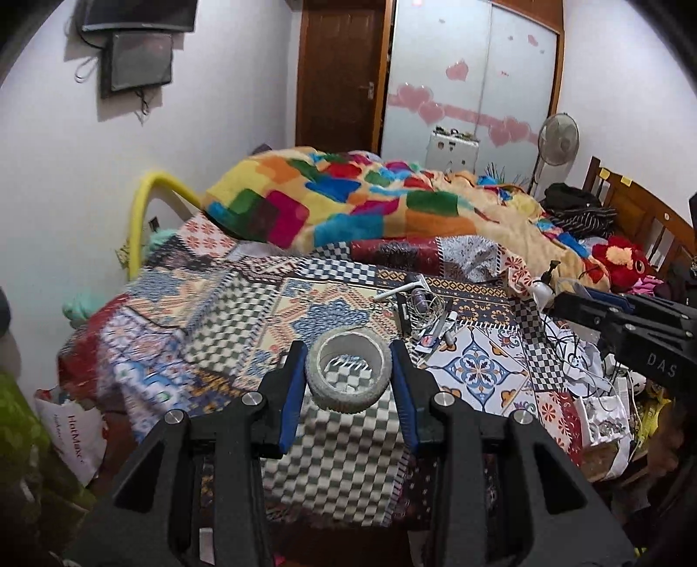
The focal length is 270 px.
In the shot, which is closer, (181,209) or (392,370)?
(392,370)

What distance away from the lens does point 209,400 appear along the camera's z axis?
296 millimetres

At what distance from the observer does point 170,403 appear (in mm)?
265

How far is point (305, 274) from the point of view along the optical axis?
523 mm

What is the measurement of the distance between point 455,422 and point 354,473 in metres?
0.307

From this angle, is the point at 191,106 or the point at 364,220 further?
the point at 191,106

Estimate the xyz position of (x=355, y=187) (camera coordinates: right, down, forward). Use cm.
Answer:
(1.9, -29.0, 79.9)

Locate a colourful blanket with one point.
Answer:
[349,201]

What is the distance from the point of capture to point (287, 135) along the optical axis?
8.484ft

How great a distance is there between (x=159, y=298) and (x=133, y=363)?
15.4 cm

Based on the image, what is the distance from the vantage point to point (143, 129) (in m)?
0.807

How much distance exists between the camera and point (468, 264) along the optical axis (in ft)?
1.876

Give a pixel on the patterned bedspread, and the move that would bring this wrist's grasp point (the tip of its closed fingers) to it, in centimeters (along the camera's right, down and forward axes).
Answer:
[227, 314], offset (-20.8, 2.2, 29.0)

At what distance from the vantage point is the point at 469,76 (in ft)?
4.899

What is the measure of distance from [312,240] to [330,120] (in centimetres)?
238.7

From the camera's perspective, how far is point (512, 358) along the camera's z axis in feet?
1.235

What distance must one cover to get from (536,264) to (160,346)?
80.9 centimetres

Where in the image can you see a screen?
(137, 61)

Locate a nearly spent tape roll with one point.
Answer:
(347, 376)

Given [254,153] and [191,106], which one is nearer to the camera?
[191,106]

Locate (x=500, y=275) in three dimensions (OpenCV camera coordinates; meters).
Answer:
(0.355, -0.013, 0.558)
